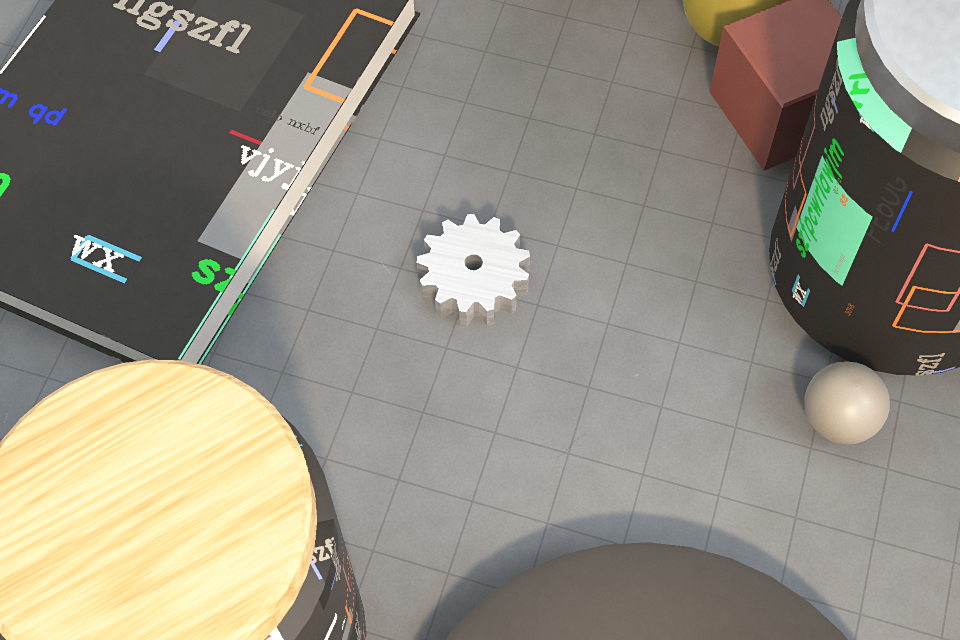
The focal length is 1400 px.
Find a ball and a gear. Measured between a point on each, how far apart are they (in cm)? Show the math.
Ball: pixel (847, 402), depth ≈ 44.9 cm
Gear: pixel (473, 270), depth ≈ 49.1 cm
Gap in the image plane ≈ 12.8 cm
Depth gap = 49.1 - 44.9 = 4.2 cm
Straight-line distance = √(gap in the image plane² + depth gap²) = √(12.8² + 4.2²) = 13.5 cm
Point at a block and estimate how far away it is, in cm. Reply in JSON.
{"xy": [774, 74], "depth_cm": 49.3}
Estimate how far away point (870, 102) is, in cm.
38.6
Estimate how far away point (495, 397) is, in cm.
48.0
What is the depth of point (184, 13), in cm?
53.8
